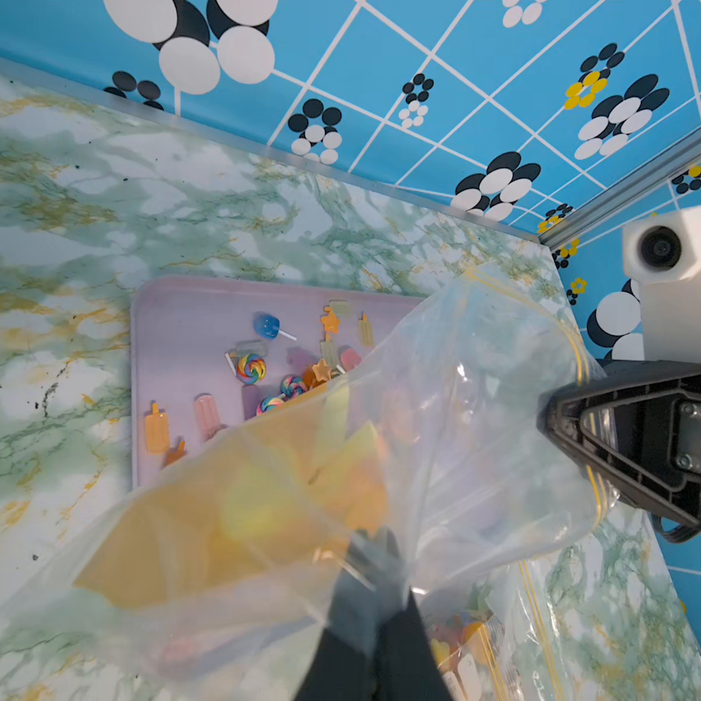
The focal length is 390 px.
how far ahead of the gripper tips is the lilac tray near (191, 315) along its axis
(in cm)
24.7cm more.
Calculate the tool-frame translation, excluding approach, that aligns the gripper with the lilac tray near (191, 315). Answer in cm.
It's 15.0cm to the left and 5.5cm down in the gripper's frame.
